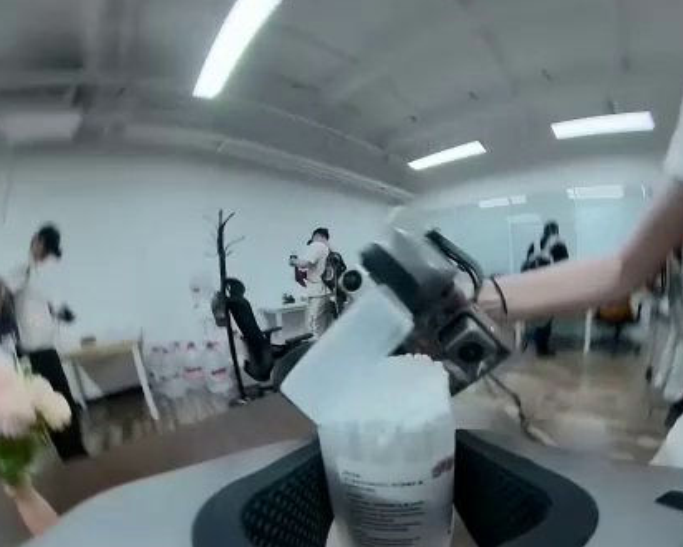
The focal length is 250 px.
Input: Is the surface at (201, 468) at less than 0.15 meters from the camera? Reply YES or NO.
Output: NO.
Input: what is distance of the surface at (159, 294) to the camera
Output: 2.56 meters.
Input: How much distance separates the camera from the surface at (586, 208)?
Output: 2.72 meters.
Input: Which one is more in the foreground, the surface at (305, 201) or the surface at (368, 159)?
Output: The surface at (305, 201).
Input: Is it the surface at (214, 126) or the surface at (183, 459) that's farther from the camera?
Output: The surface at (214, 126).
